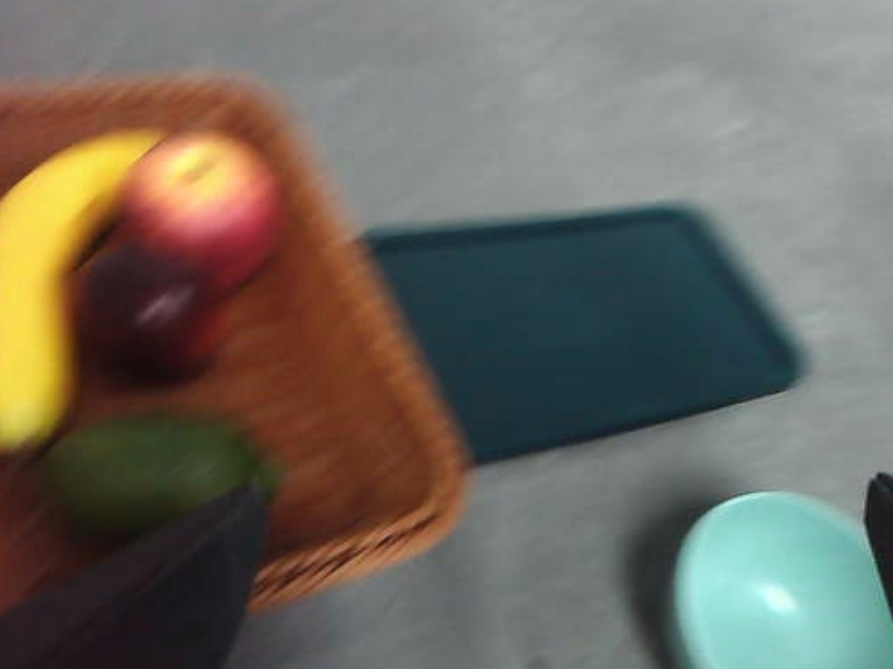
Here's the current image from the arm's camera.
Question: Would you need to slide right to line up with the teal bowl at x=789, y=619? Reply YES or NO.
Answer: YES

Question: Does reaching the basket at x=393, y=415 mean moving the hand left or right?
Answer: left

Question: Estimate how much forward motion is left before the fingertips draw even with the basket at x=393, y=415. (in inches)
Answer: 8.5 in

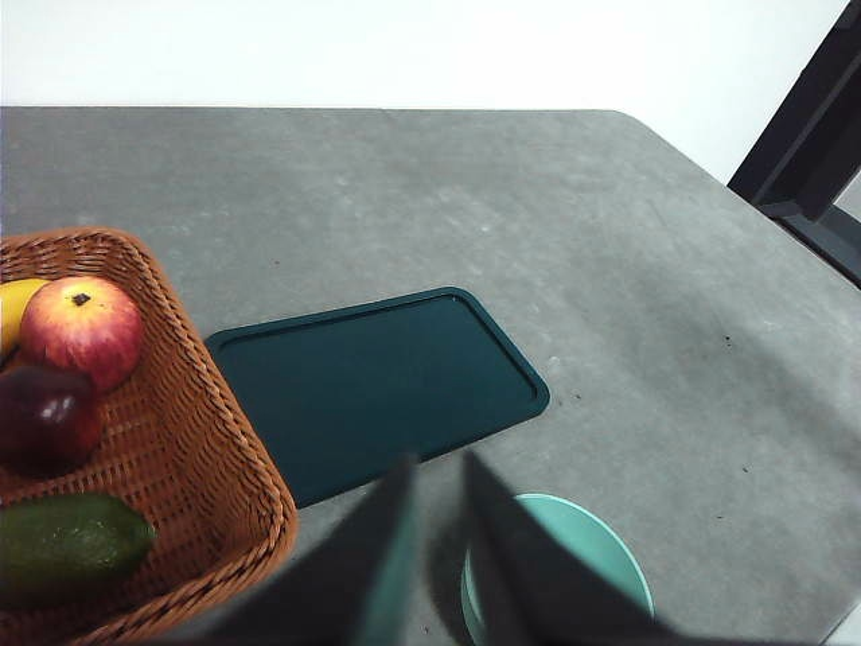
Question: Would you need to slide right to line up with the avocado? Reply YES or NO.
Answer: NO

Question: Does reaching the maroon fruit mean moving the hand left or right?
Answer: left

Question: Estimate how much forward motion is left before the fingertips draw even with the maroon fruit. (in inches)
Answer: 7.5 in

